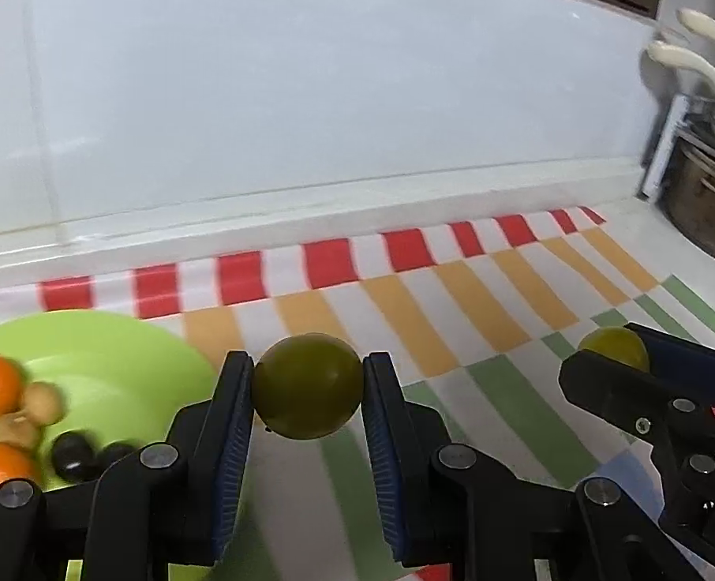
**Question:** Does the photo show a striped cloth? Write 1 for yes and 0 for no.
**Answer:** 1

**Question:** what is distance of the green plate at x=122, y=346 to the camera
Answer 'NOT_FOUND' if you can't see it.
**Answer:** 278 mm

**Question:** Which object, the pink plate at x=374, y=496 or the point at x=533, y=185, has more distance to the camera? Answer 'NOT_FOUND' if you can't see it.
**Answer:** NOT_FOUND

**Question:** what is distance of the point at x=333, y=191 to the camera
**Answer:** 387 mm

**Question:** How far does the point at x=58, y=103 lie from the point of view of this shot?
**Answer:** 244 mm

